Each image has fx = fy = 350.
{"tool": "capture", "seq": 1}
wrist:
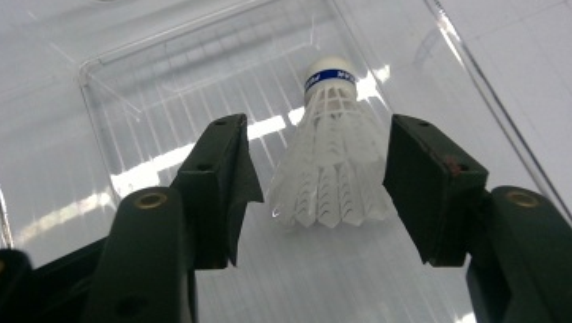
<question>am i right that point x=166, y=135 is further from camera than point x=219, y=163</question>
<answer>yes</answer>
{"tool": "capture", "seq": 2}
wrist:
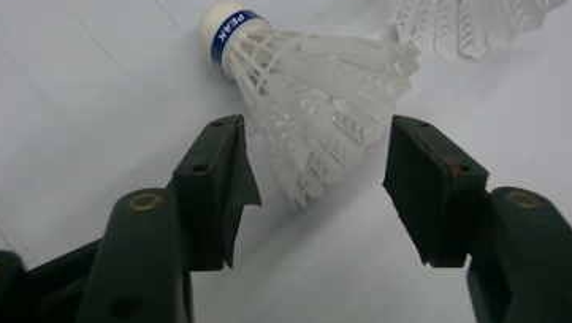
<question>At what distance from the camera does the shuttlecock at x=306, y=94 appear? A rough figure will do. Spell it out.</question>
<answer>ninety-three millimetres</answer>
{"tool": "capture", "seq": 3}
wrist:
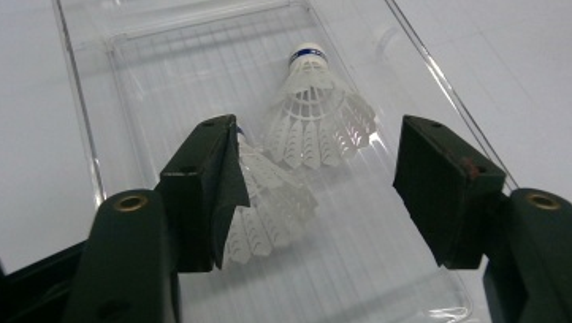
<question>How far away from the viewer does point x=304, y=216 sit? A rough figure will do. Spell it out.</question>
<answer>two hundred millimetres</answer>
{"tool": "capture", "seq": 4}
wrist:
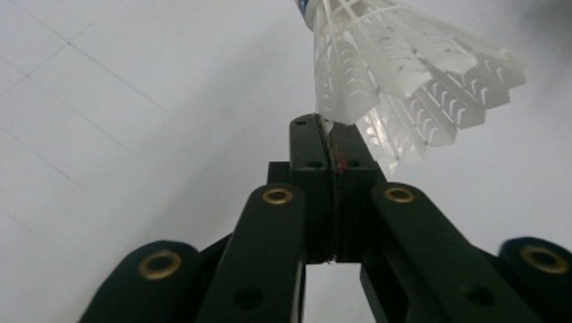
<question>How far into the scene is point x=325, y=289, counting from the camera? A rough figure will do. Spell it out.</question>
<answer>one hundred eighty-three millimetres</answer>
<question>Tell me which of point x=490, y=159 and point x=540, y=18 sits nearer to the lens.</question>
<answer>point x=490, y=159</answer>
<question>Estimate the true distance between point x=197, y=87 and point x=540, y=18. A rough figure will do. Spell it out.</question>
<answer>two hundred eighty-two millimetres</answer>
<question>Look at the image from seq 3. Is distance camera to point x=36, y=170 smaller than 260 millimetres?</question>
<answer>yes</answer>
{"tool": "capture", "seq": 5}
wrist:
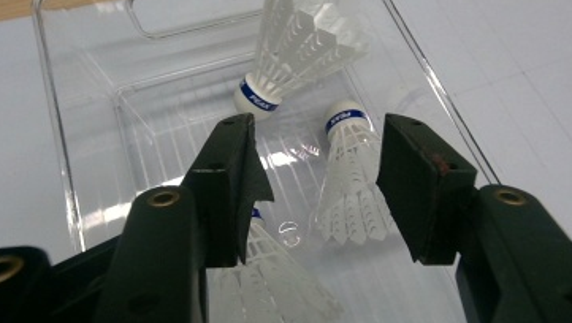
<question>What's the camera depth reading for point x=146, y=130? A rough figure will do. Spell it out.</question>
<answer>two hundred seventeen millimetres</answer>
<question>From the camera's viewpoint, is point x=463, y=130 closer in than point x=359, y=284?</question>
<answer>no</answer>
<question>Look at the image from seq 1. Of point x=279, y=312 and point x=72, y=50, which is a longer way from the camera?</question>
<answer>point x=72, y=50</answer>
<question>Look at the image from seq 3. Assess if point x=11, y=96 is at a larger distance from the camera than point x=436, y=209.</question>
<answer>yes</answer>
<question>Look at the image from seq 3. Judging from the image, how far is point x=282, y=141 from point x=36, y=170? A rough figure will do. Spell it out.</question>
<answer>one hundred forty-two millimetres</answer>
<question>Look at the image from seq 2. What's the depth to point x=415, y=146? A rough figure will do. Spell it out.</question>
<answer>ninety millimetres</answer>
